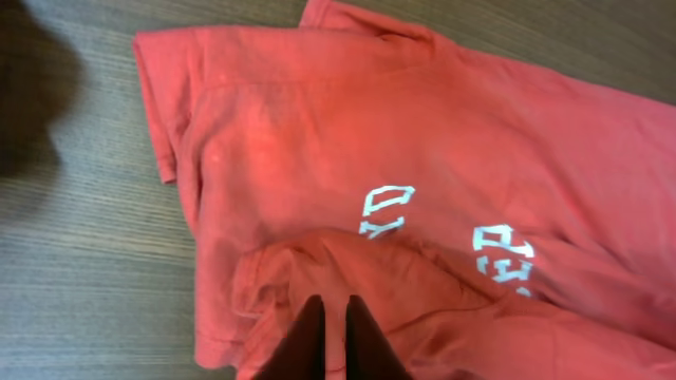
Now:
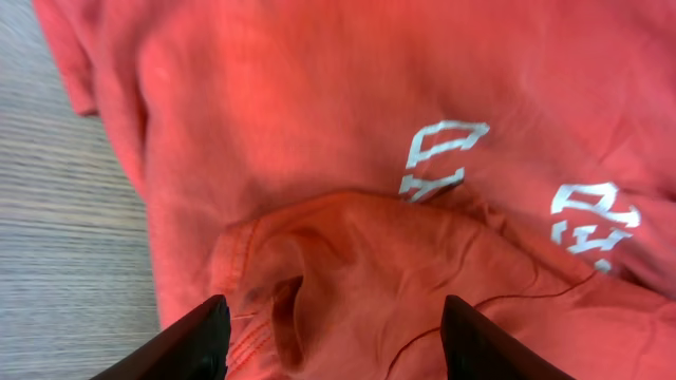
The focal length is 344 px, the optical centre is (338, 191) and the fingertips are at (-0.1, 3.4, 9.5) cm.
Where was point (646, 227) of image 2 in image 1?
[542, 258]
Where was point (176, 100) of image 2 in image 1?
[222, 173]
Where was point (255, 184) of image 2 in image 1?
[263, 226]
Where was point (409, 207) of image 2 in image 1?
[365, 241]
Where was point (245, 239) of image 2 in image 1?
[257, 260]
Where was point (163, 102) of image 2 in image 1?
[214, 174]
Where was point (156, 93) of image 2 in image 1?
[211, 169]
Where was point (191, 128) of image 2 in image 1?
[229, 189]
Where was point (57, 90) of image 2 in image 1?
[152, 169]
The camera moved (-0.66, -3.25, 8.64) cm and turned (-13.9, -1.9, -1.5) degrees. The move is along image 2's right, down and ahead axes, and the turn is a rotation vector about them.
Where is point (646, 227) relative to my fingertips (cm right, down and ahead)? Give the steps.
In image 1: (542, 258)
Lens distortion: small
Without the rotation = (542, 258) rotated by (13.9, 1.9, 1.5) degrees = (553, 180)
Shift in x = 553 - 646 = -93 px
Pixels from centre = 553 - 338 = 215 px
Depth = (focal length · move right - pixels from centre · move ahead) / shift = (344 · (-0.66) - 215 · 8.64) / (-93) = (-227.04 - 1857.6) / (-93) = -2084.64 / (-93) = 22.4 cm
Right of the camera ≈ 20.4 cm
Down from the camera ≈ 2.4 cm
From the fingertips = (right, down, depth) - fingertips = (20.4, 2.4, 22.4) - (-0.1, 3.4, 9.5) = (20.5, -1.0, 12.9) cm
Between the fingers? no
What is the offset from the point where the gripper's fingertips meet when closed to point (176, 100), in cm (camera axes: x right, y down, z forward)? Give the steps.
In image 1: (222, 173)
Lens distortion: small
Without the rotation = (222, 173) rotated by (13.9, 1.9, 1.5) degrees = (231, 84)
Shift in x = 231 - 176 = 55 px
Pixels from centre = 231 - 338 = -107 px
Depth = (focal length · move right - pixels from centre · move ahead) / shift = (344 · (-0.66) - (-107) · 8.64) / 55 = (-227.04 - (-924.48)) / 55 = 697.44 / 55 = 12.7 cm
Right of the camera = (x - centre x) · depth / focal length = (176 - 338) · 12.7 / 344 = -6.0 cm
Down from the camera = (y - centre y) · depth / focal length = (100 - 191) · 12.7 / 344 = -3.4 cm
From the fingertips = (right, down, depth) - fingertips = (-6.0, -3.4, 12.7) - (-0.1, 3.4, 9.5) = (-5.9, -6.8, 3.2) cm
Between the fingers? no
